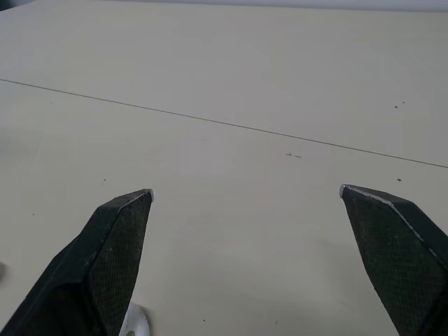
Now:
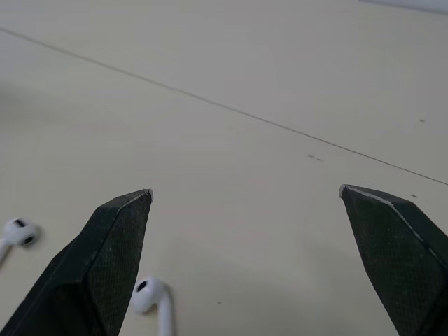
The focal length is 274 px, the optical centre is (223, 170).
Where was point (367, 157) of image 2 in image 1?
[357, 149]
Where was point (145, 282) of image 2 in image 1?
hidden
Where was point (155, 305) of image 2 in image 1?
[132, 332]
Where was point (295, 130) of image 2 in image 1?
[279, 132]
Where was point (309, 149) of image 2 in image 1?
[295, 149]
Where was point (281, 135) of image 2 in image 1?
[264, 139]
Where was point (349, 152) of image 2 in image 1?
[338, 147]
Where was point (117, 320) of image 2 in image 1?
on the gripper
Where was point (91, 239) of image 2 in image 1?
on the gripper
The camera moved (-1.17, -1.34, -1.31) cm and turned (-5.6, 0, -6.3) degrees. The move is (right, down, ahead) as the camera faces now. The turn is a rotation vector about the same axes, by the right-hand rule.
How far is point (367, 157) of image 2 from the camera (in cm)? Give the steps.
Same point in image 1: (357, 149)
Lens distortion: small
Corrected for the turn = (357, 149) rotated by (5.6, 0, 6.3) degrees = (361, 137)
Parallax in y = 137 - 157 = -20 px
Pixels from centre = 137 - 170 = -33 px
Depth = (focal length * move down - pixels from centre * move ahead) / parallax = (274 * (-1.34) - (-33) * (-1.31)) / (-20) = (-367.16 - 43.23) / (-20) = -410.39 / (-20) = 20.5 cm
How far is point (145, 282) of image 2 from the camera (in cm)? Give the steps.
Same point in image 1: hidden, so can't triangulate
Depth by eye ~ 13.9 cm
